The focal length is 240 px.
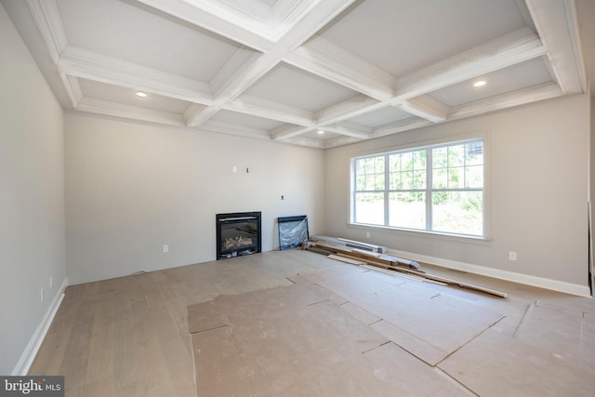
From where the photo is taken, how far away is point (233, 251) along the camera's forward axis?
4.92 m

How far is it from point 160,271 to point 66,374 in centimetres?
244

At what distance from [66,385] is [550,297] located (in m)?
4.77

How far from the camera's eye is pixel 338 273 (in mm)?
3814

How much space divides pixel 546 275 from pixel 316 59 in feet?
13.2

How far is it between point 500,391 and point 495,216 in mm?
2888

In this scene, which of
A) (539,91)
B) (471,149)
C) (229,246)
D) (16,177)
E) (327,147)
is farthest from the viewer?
(327,147)

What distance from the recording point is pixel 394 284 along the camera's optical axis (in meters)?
3.34

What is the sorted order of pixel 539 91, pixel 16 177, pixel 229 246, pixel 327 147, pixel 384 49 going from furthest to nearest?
pixel 327 147, pixel 229 246, pixel 539 91, pixel 384 49, pixel 16 177

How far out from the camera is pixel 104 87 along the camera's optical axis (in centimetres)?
307

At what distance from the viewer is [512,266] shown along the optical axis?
138 inches

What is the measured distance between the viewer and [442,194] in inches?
170

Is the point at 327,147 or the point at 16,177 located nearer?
the point at 16,177

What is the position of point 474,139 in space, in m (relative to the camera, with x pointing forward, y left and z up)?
(3.90, -2.84, 0.94)

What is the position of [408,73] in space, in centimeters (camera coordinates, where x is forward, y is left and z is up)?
(283, -129, 145)

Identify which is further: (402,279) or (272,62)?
(402,279)

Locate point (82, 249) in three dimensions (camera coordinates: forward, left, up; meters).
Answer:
(3.50, 3.10, -0.74)

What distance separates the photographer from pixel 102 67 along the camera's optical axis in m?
2.41

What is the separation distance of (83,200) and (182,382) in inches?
126

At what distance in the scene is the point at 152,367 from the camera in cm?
180

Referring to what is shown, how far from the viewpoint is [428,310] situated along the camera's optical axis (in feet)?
8.53

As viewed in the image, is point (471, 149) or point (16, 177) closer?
point (16, 177)

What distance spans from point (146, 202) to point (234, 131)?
203 cm
